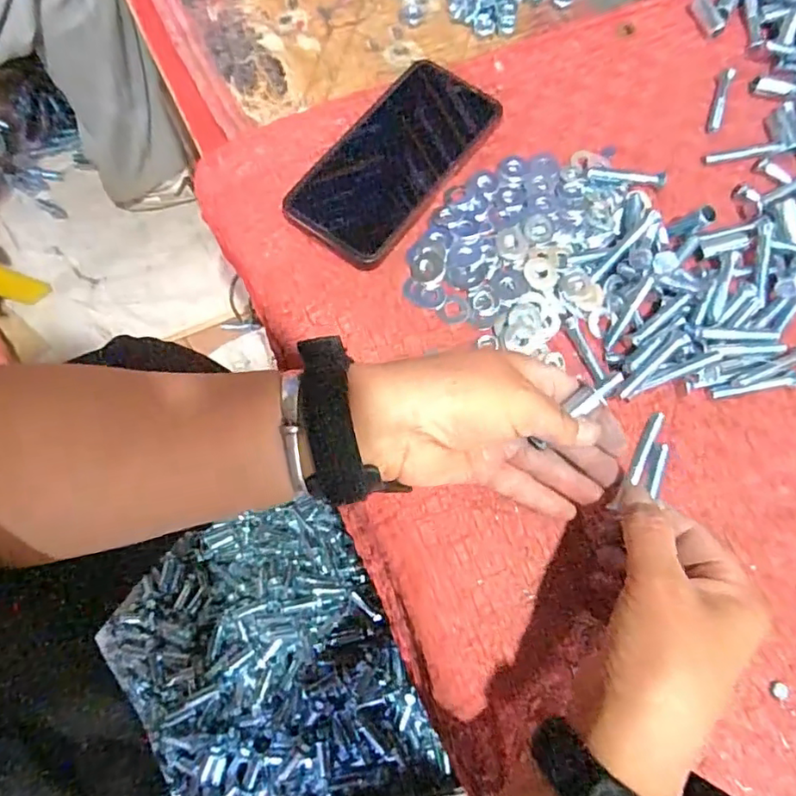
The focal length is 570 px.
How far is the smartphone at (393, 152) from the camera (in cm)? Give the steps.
Opposite edges: (460, 77), (321, 242)
Physical size parallel to the image plane ~ 15.2 cm
Size in pixels = sqrt((460 - 321)**2 + (242 - 77)**2) = 216 px
Distance from the camera = focal length * physical size / size in pixels = 570 * 15.2 / 216 = 40.1 cm
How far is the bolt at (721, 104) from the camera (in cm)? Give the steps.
Opposite edges: (728, 67), (711, 133)
Physical size parallel to the image plane ~ 5.2 cm
Size in pixels = sqrt((728 - 711)**2 + (133 - 67)**2) = 68 px
Distance from the camera = focal length * physical size / size in pixels = 570 * 5.2 / 68 = 43.6 cm
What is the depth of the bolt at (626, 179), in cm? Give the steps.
Opposite edges: (586, 174), (665, 181)
Physical size parallel to the image plane ~ 5.7 cm
Size in pixels = sqrt((665 - 586)**2 + (181 - 174)**2) = 79 px
Distance from the camera = focal length * physical size / size in pixels = 570 * 5.7 / 79 = 41.1 cm
